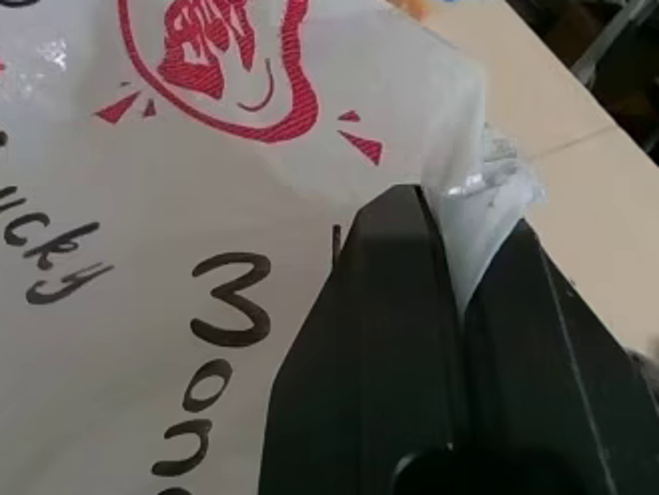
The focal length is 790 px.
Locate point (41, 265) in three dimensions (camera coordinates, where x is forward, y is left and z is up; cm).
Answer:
(12.2, 4.4, -0.2)

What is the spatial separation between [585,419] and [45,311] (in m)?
0.09

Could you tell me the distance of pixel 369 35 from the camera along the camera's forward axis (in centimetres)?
11.4

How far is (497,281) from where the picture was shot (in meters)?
0.07

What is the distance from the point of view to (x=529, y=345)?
6.7cm

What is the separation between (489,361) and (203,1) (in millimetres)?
82

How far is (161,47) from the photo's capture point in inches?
4.89

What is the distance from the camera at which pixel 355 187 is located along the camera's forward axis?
10.9 centimetres

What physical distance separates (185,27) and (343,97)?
3.0cm

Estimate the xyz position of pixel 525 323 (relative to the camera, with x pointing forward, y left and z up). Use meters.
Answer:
(0.069, -0.017, -0.006)

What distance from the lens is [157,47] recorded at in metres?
0.12

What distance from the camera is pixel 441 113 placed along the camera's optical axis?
3.96 inches

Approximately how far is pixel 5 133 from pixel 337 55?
0.179 feet

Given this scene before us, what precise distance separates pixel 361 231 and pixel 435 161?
0.02 metres

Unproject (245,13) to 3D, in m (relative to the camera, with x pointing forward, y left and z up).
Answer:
(0.121, 0.013, 0.037)

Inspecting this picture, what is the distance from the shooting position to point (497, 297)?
2.78 inches

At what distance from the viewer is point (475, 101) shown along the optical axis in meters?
0.10

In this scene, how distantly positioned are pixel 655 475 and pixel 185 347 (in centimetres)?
6.4
